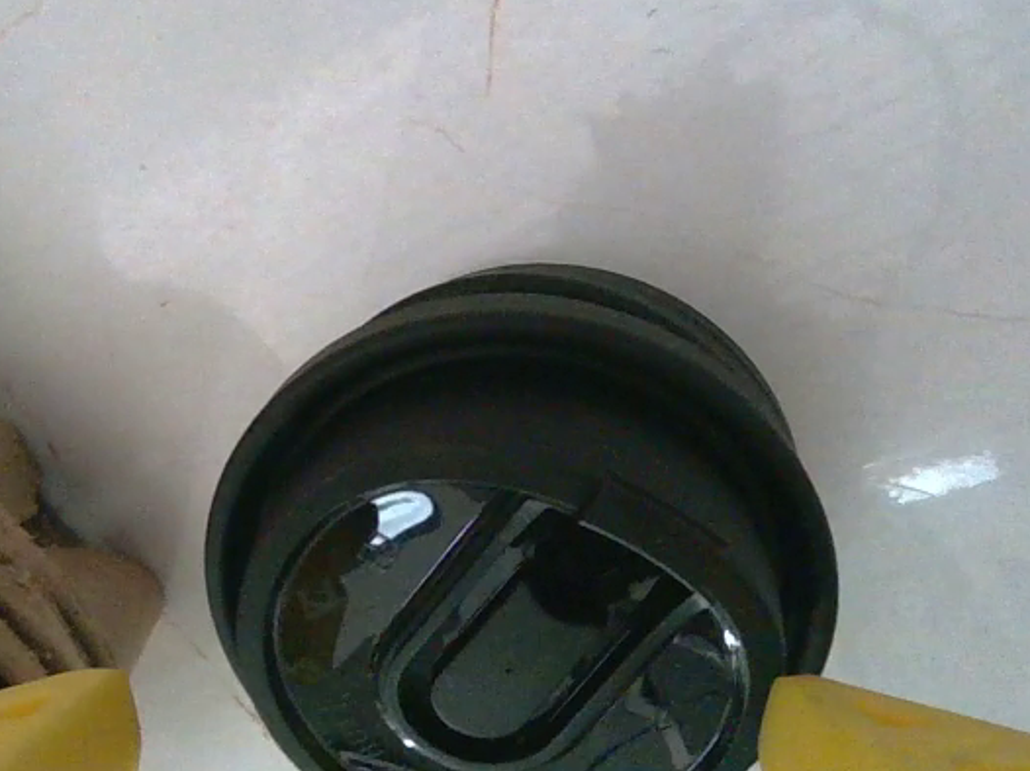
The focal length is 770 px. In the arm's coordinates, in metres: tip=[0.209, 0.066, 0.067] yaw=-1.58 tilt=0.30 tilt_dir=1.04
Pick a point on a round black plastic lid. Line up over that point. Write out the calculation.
Round black plastic lid: at (521, 552)
Spot straight below the gripper: (464, 672)
Offset right in the image ≈ 0.007 m
Offset up in the image ≈ 0.020 m
Image right, in the arm's axes = (cos(yaw), sin(yaw)) = (cos(-1.58), sin(-1.58)) = (-0.009, -1.000)
Image up, in the arm's axes = (-sin(yaw), cos(yaw)) = (1.000, -0.009)
Move = offset right × image right + offset up × image up = 0.007 × (-0.009, -1.000) + 0.020 × (1.000, -0.009) = (0.020, -0.007) m
Target = tip + move = (0.209, 0.066) + (0.020, -0.007) = (0.229, 0.059) m
Length of the move = √(0.020² + (-0.007)²) = 0.021 m
Lined up before the move (within 0.02 m)? 0.021 ≥ 0.02, so no
